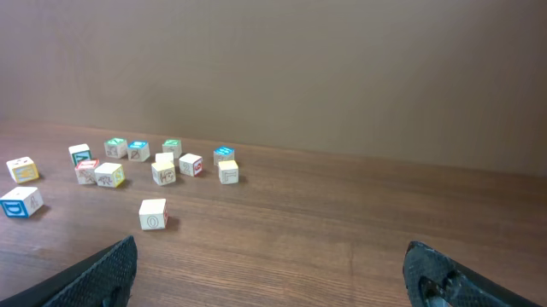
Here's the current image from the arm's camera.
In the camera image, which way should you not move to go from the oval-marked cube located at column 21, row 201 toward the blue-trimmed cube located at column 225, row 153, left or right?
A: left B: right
A
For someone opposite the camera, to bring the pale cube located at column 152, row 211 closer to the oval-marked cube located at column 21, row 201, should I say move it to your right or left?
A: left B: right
B
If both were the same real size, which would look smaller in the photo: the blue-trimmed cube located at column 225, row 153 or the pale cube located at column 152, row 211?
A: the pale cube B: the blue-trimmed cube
B
